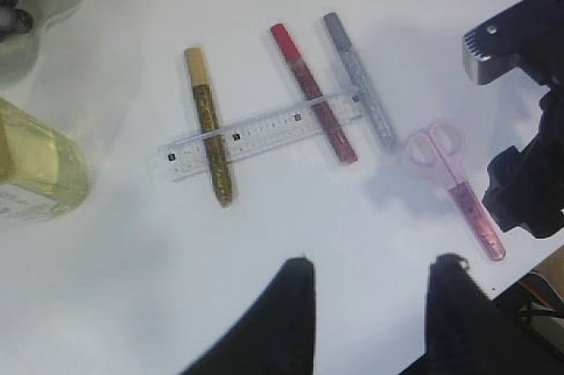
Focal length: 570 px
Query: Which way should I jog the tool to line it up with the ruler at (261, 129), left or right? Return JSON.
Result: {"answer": "left"}
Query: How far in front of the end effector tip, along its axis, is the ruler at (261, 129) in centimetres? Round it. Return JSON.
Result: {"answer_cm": 33}
